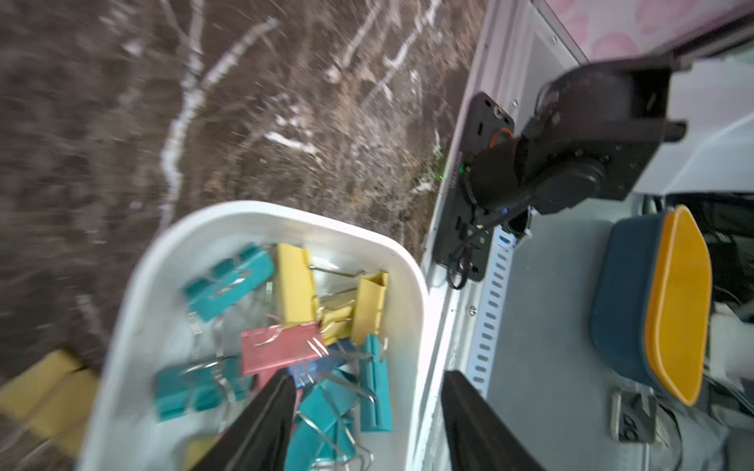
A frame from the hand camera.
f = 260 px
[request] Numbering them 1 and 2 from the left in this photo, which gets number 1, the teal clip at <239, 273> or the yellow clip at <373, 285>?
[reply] the teal clip
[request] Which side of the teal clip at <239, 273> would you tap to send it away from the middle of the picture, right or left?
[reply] right
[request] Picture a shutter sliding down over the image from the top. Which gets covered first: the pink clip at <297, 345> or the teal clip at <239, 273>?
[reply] the teal clip
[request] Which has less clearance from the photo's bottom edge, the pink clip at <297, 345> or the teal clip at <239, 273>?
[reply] the pink clip
